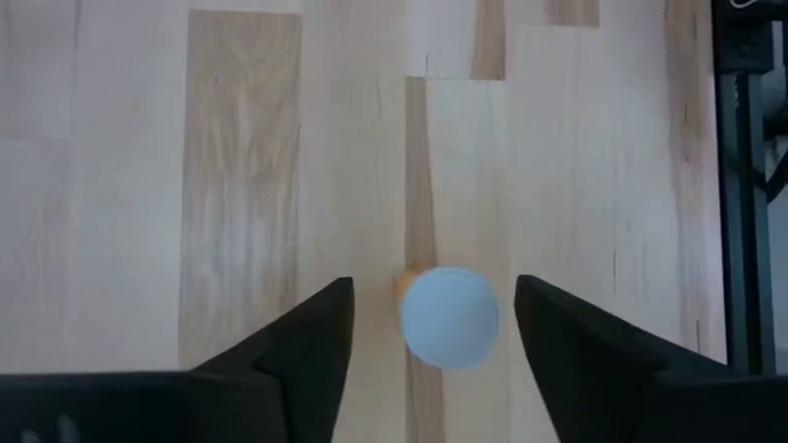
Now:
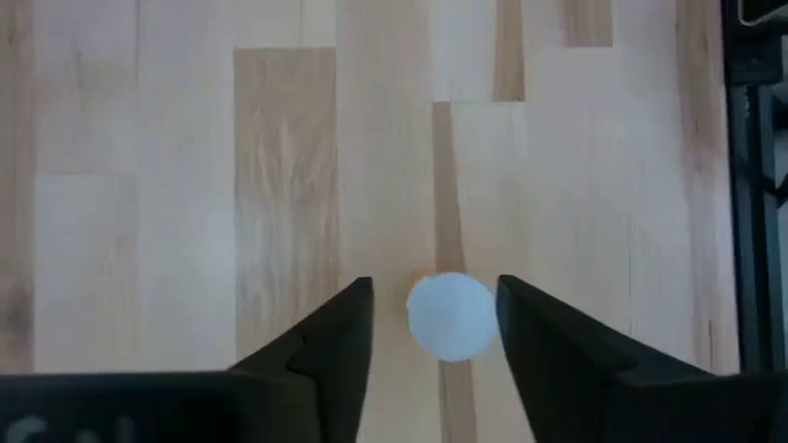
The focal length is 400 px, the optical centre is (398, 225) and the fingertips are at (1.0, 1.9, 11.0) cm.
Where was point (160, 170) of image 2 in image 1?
[99, 138]
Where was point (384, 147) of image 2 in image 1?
[352, 122]
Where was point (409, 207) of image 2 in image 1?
[377, 190]
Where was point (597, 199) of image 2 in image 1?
[581, 190]
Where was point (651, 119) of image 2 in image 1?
[638, 106]
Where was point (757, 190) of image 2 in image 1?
[747, 184]
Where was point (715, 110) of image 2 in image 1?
[704, 99]
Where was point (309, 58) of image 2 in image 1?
[272, 24]
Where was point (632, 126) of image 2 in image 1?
[618, 112]
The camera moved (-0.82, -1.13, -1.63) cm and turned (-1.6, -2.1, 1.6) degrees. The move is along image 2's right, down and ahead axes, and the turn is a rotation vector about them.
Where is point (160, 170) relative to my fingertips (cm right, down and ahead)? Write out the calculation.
In image 1: (99, 138)
Lens distortion: small
Corrected for the turn = (99, 138) rotated by (1.6, 2.1, -1.6) degrees = (117, 137)
Parallax in x = 117 - 160 = -43 px
Pixels from centre = 117 - 398 = -281 px
Depth = (focal length * move right - pixels from centre * move ahead) / parallax = (400 * (-0.82) - (-281) * (-1.63)) / (-43) = (-328 - 458.03) / (-43) = -786.03 / (-43) = 18.3 cm
Right of the camera = (x - centre x) * depth / focal length = (160 - 398) * 18.3 / 400 = -10.9 cm
Down from the camera = (y - centre y) * depth / focal length = (170 - 225) * 18.3 / 400 = -2.5 cm
Offset = (right, down, depth) - fingertips = (-10.9, -2.5, 18.3) - (1.0, 1.9, 11.0) = (-11.9, -4.4, 7.3) cm
Between the fingers? no
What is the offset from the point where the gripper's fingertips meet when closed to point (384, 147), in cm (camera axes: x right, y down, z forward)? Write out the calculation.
In image 1: (352, 122)
Lens distortion: small
Corrected for the turn = (352, 122) rotated by (1.6, 2.1, -1.6) degrees = (363, 112)
Parallax in y = 112 - 147 = -35 px
Pixels from centre = 112 - 225 = -113 px
Depth = (focal length * move down - pixels from centre * move ahead) / parallax = (400 * (-1.13) - (-113) * (-1.63)) / (-35) = (-452 - 184.19) / (-35) = -636.19 / (-35) = 18.2 cm
Right of the camera = (x - centre x) * depth / focal length = (384 - 398) * 18.2 / 400 = -0.6 cm
Down from the camera = (y - centre y) * depth / focal length = (147 - 225) * 18.2 / 400 = -3.5 cm
Offset = (right, down, depth) - fingertips = (-0.6, -3.5, 18.2) - (1.0, 1.9, 11.0) = (-1.6, -5.4, 7.2) cm
Between the fingers? no
